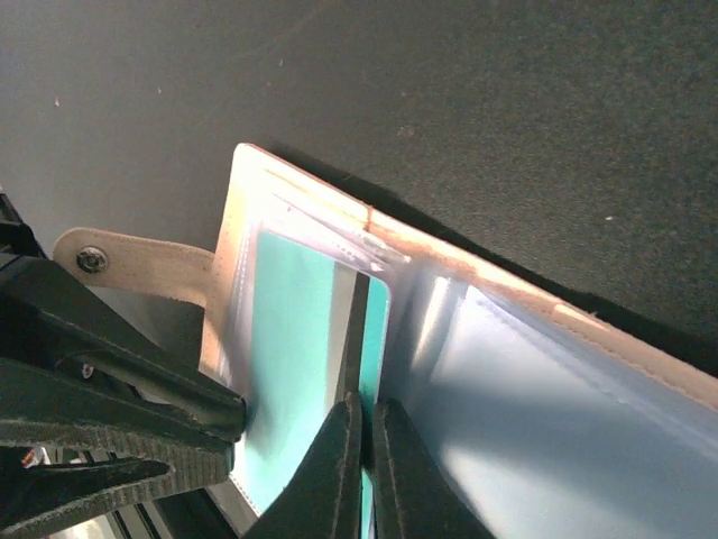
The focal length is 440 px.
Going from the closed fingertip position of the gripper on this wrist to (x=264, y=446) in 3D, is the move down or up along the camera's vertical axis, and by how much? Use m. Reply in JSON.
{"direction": "down", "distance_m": 0.019}

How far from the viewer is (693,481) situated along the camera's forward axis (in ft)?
0.199

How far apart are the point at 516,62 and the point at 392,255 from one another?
0.143 feet

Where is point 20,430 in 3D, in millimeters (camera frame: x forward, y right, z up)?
(100, -77, -37)

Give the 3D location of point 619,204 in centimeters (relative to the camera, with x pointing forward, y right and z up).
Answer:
(7.0, 4.3, 1.1)

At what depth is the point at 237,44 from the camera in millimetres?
141

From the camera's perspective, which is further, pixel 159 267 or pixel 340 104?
pixel 159 267

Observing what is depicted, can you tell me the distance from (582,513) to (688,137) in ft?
0.199

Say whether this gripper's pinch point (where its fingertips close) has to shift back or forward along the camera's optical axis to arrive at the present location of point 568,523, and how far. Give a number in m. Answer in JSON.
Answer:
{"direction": "back", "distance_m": 0.023}

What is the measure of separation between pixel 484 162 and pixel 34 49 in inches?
14.96

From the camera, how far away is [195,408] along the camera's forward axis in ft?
0.425

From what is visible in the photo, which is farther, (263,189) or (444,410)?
(263,189)

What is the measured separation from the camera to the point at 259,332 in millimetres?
130

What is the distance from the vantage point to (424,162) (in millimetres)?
95

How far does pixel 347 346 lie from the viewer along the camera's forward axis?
0.100 meters

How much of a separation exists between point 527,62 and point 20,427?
132 millimetres

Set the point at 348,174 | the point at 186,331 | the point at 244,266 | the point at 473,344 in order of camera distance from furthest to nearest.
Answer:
1. the point at 186,331
2. the point at 244,266
3. the point at 348,174
4. the point at 473,344

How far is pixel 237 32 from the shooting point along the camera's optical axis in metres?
0.141

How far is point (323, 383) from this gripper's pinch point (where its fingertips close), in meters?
0.018

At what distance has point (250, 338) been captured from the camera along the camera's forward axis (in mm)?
133

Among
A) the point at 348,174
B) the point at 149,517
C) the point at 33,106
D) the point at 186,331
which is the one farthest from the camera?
the point at 33,106

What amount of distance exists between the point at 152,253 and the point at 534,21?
132 mm

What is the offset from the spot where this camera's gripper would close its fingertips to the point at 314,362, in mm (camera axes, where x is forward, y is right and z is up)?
(16, -13, 10)

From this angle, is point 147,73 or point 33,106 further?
point 33,106

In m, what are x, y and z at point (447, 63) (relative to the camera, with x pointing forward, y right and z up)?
(0.090, 0.019, 0.043)

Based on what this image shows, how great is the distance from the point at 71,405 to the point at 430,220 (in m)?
0.096

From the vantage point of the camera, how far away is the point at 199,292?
154mm
